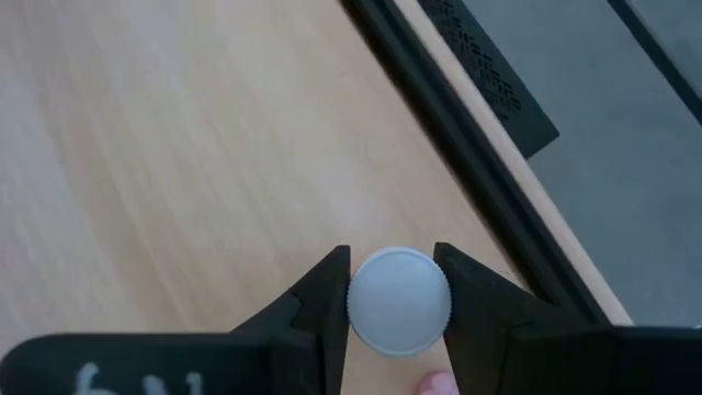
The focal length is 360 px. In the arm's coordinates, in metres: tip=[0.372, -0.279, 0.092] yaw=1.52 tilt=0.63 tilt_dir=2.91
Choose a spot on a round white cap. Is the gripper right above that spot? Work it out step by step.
Round white cap: pixel (398, 300)
Going straight down, the gripper lands at: (387, 259)
Offset right in the picture ~ -0.001 m
Offset up in the picture ~ -0.012 m
Picture right, in the arm's axes = (cos(yaw), sin(yaw)) = (cos(1.52), sin(1.52)) = (0.051, 0.999)
Picture up, in the arm's axes = (-sin(yaw), cos(yaw)) = (-0.999, 0.051)
Move = offset right * picture right + offset up * picture up = -0.001 * (0.051, 0.999) + (-0.012) * (-0.999, 0.051) = (0.012, -0.002) m
Target = tip + move = (0.372, -0.279) + (0.012, -0.002) = (0.384, -0.281) m
Distance to move = sqrt(0.012**2 + (-0.002)**2) = 0.012 m
Lined up (within 0.02 m)? 0.012 < 0.02, so yes
